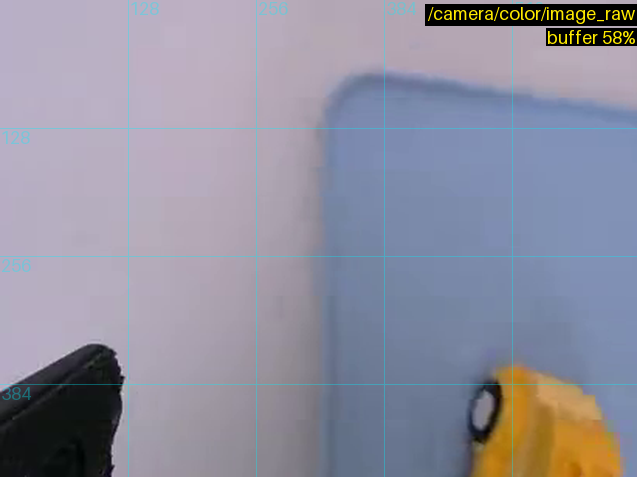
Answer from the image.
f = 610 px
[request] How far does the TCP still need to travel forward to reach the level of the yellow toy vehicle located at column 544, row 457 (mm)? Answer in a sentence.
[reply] That'd be 96 mm.
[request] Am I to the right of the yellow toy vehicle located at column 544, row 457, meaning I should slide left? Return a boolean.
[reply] False
